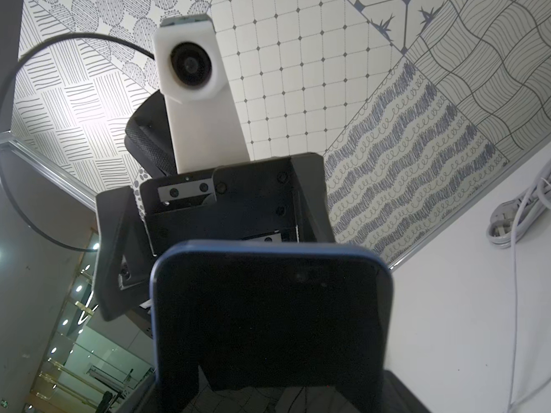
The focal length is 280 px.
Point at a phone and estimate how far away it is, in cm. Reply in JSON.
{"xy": [271, 317], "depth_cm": 8.2}
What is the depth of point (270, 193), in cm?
18.6
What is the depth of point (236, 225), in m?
0.191
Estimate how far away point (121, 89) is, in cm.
63.2
